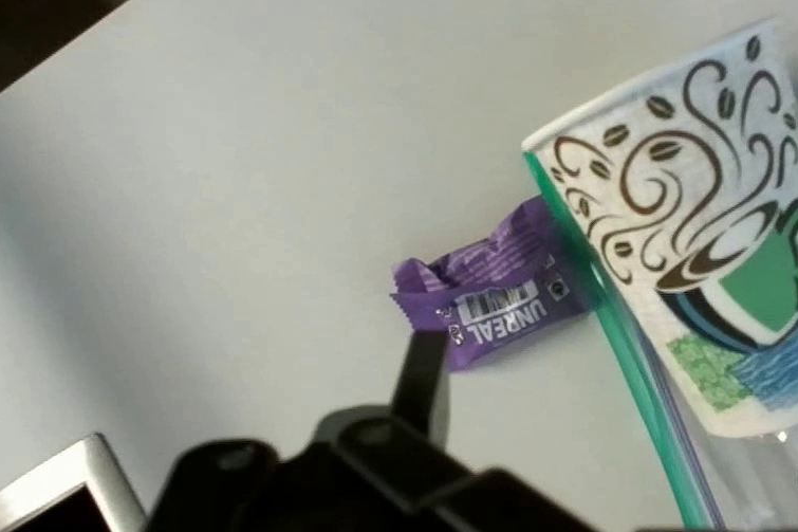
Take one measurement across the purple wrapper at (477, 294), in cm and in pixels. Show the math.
True size ≈ 6.6 cm
Edge pixels: (412, 326), (562, 253)
Size in pixels = sqrt((562 - 412)^2 + (326 - 253)^2) = 167 px
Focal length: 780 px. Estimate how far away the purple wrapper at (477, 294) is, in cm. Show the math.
Distance = focal length * true size / size in pixels = 780 * 6.6 / 167 = 30.8 cm
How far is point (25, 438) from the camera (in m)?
0.35
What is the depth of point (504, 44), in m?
0.30
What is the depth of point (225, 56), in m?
0.33
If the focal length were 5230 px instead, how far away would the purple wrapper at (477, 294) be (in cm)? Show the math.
Distance = focal length * true size / size in pixels = 5230 * 6.6 / 167 = 206.7 cm
